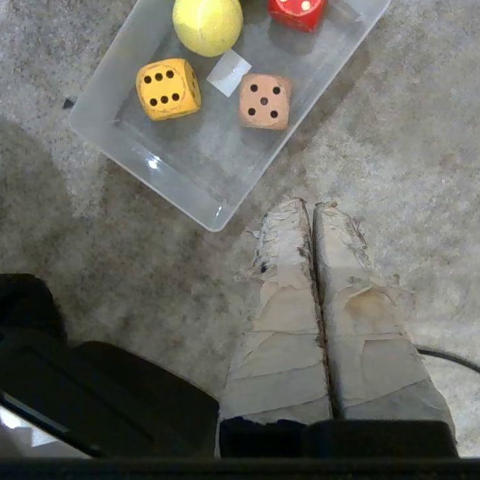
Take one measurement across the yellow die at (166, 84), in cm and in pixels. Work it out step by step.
Actual size: about 5.3 cm
Endpoints: (160, 61), (176, 117)
Size in pixels = sqrt((176 - 160)^2 + (117 - 61)^2) = 58 px
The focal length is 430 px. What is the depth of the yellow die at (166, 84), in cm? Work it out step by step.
Depth = focal length * actual size / size in pixels = 430 * 5.3 / 58 = 39.3 cm
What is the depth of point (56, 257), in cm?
51.7
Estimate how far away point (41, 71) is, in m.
0.466
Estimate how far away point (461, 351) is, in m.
0.515
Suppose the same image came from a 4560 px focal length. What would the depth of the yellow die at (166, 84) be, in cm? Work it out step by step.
Depth = focal length * actual size / size in pixels = 4560 * 5.3 / 58 = 416.7 cm
